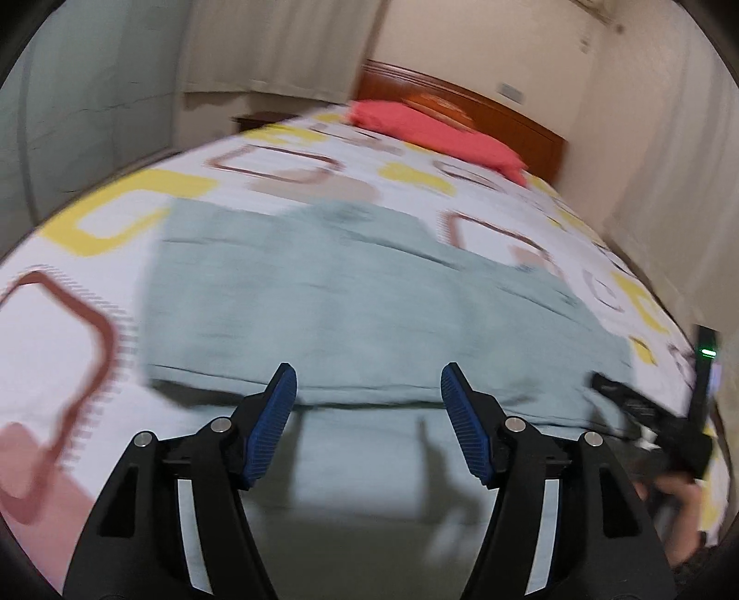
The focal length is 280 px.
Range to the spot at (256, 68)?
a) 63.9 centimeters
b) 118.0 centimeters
b
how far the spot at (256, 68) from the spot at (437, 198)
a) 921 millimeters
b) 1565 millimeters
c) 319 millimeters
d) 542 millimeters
b
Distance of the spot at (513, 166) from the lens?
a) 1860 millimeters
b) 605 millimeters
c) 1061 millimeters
c
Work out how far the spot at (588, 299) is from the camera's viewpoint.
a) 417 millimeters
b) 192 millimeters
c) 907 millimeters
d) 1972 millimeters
a
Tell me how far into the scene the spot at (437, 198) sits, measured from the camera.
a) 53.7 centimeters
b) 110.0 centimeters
a
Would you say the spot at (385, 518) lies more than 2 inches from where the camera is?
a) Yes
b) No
a
